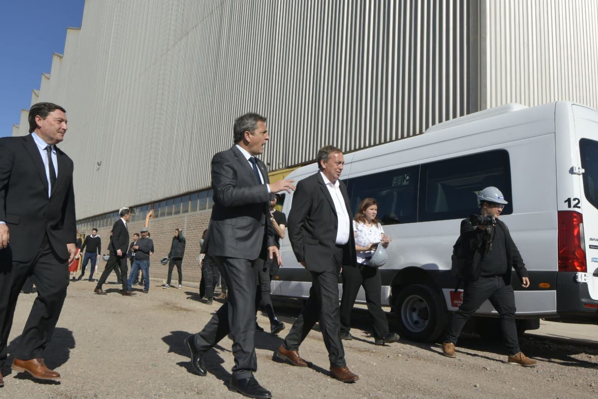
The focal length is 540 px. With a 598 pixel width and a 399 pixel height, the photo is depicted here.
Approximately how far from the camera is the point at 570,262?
526 cm

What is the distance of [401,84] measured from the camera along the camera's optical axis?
12628 mm

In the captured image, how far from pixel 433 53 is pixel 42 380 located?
10.5m

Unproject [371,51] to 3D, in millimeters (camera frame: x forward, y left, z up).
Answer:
(13805, -1852, 3773)

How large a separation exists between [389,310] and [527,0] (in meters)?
7.52

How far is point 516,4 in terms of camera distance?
11827 millimetres

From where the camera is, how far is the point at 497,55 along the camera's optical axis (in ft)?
36.4

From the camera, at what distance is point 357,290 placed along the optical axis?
18.7 feet

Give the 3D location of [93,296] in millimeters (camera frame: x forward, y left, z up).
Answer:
(10617, 4049, -1910)

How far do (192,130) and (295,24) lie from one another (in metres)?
7.47

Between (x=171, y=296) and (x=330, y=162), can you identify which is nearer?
(x=330, y=162)

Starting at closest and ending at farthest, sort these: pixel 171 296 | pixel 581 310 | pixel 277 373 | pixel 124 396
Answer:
pixel 124 396 < pixel 277 373 < pixel 581 310 < pixel 171 296

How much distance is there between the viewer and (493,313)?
593 cm

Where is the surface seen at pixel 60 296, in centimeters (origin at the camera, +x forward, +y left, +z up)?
(367, 163, -66)

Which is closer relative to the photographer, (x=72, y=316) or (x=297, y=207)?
(x=297, y=207)

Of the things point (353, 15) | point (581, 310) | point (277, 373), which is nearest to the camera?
point (277, 373)

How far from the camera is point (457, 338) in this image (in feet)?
21.2

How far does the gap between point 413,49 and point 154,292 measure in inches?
328

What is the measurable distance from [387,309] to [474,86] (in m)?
4.92

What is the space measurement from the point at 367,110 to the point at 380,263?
26.6 ft

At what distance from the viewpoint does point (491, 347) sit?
6840mm

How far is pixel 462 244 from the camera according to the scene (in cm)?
568

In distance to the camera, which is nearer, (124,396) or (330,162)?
(124,396)
